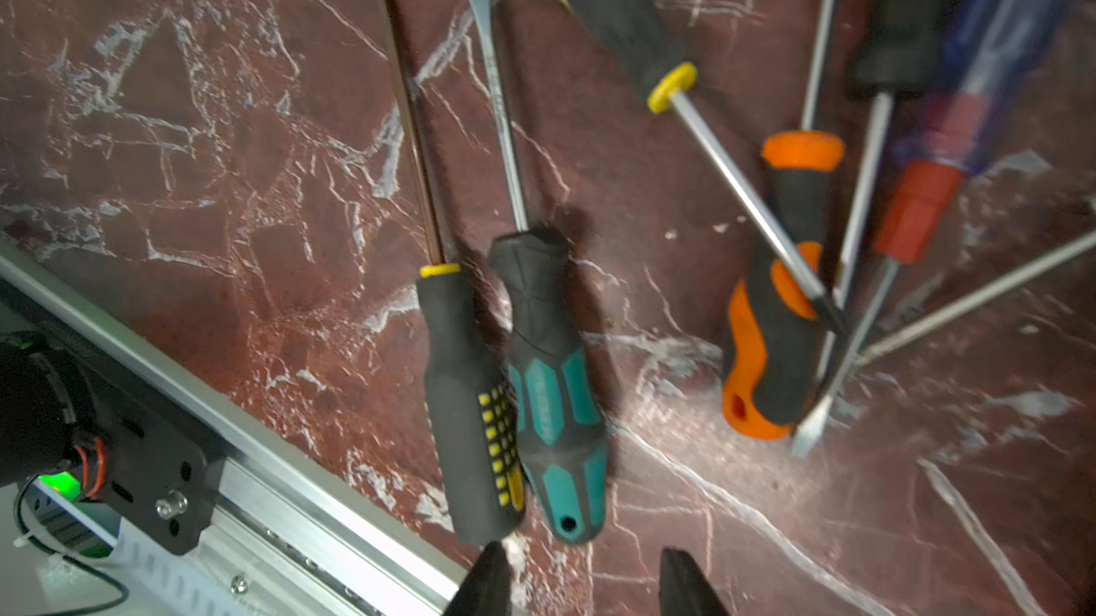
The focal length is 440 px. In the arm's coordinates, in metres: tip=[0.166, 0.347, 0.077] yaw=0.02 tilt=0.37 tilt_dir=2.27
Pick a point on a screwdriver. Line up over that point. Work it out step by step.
Screwdriver: pixel (561, 428)
Spot straight below the gripper: (630, 436)
Error right in the picture ≈ -0.019 m
Error up in the picture ≈ 0.011 m
Picture right, in the arm's axes = (cos(yaw), sin(yaw)) = (cos(0.02), sin(0.02)) = (1.000, 0.020)
Picture up, in the arm's axes = (-sin(yaw), cos(yaw)) = (-0.020, 1.000)
Move = error right × picture right + error up × picture up = -0.019 × (1.000, 0.020) + 0.011 × (-0.020, 1.000) = (-0.019, 0.011) m
Target = tip + move = (0.166, 0.347) + (-0.019, 0.011) = (0.147, 0.358) m
Length of the move = √((-0.019)² + 0.011²) = 0.022 m
Already lined up (within 0.02 m)? 0.022 ≥ 0.02, so no
